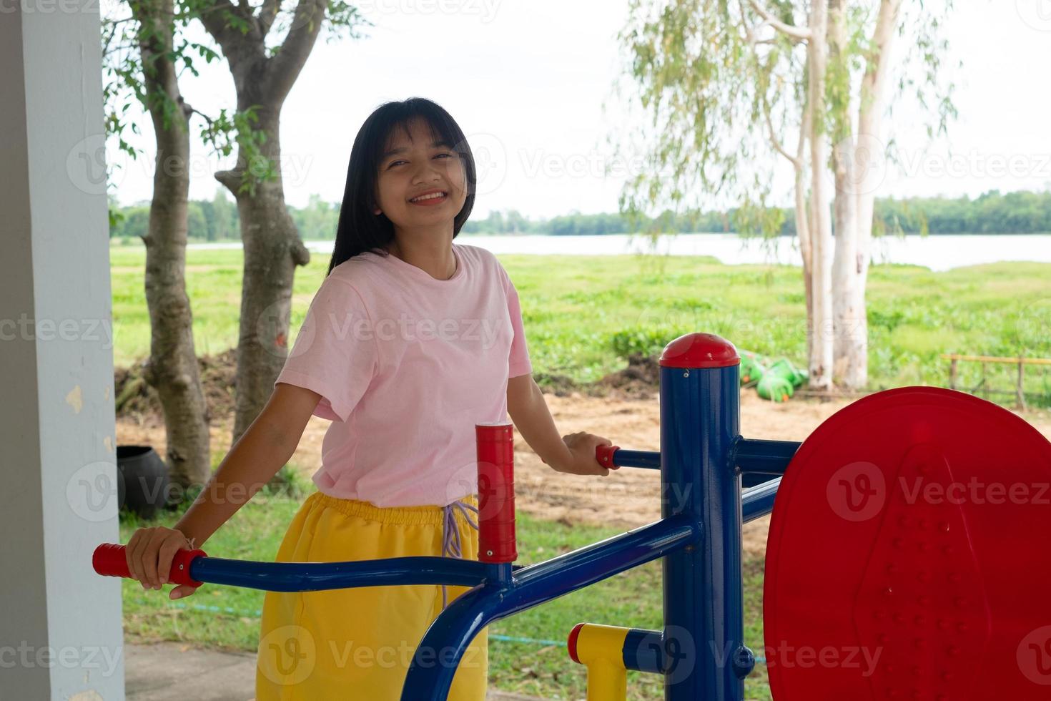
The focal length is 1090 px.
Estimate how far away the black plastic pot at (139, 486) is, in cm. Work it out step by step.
Edge pixels: (143, 445), (143, 519)
Real size ≈ 32.0 cm
Size in pixels = 519 − 445 = 74 px
Depth = focal length × real size ÷ size in pixels = 1090 × 32.0 ÷ 74 = 471.4 cm
